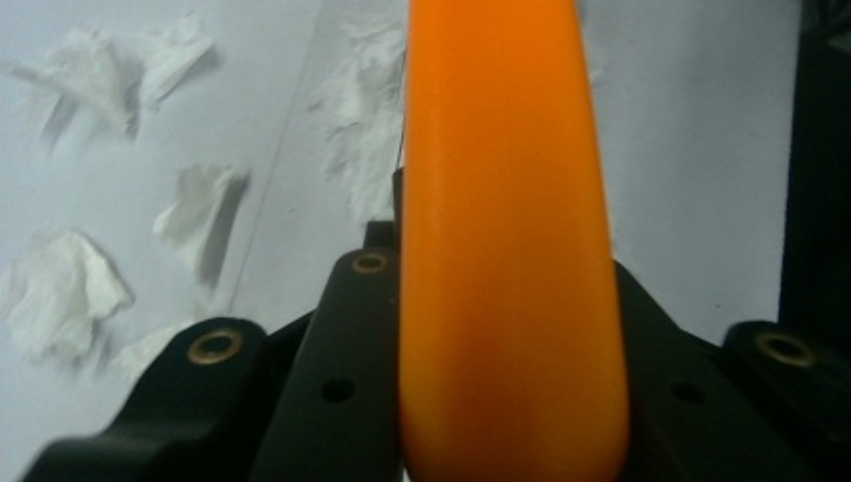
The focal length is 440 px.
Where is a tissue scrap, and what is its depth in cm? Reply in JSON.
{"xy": [63, 290], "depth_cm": 18.3}
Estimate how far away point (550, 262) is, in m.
0.062
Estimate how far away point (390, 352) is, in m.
0.069
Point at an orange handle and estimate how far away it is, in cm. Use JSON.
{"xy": [512, 376], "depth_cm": 5.8}
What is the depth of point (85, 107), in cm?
20.0
